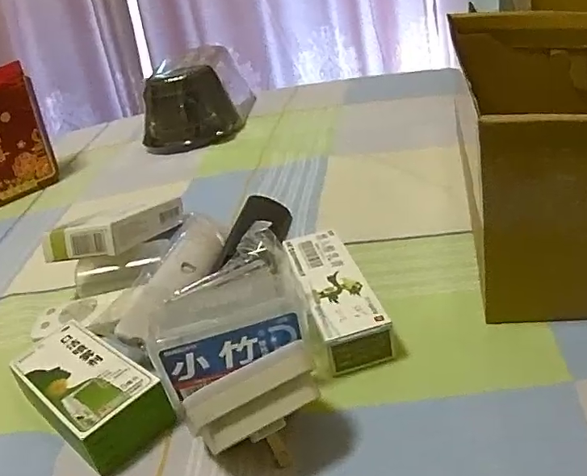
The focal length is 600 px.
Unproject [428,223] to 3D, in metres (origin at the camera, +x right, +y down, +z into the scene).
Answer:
(0.104, -0.013, 0.464)

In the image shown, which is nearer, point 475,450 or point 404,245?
point 475,450

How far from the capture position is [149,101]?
2.349ft

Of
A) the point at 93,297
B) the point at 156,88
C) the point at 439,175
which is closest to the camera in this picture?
the point at 93,297

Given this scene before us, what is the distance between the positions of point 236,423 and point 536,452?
0.142m

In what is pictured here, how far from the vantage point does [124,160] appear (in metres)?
0.729

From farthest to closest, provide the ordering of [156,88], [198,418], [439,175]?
1. [156,88]
2. [439,175]
3. [198,418]

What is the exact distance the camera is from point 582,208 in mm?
294

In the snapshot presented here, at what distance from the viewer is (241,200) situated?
56.1 centimetres

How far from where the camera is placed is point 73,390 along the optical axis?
1.045 feet

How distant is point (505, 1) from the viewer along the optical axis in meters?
0.596

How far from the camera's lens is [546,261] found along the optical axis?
12.40 inches

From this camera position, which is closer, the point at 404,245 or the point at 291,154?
the point at 404,245

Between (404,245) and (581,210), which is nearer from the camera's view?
(581,210)

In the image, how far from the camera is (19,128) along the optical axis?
67.3cm

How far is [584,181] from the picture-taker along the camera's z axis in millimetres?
286

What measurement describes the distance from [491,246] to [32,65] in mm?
1697

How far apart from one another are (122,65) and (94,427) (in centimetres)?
155.5

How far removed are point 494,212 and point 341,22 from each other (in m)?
1.411

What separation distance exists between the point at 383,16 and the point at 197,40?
0.515m

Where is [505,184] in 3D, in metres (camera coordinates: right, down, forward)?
(0.107, -0.030, 0.298)

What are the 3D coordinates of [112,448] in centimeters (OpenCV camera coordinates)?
(-9.8, 10.6, 29.5)

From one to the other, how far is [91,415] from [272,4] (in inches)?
58.92
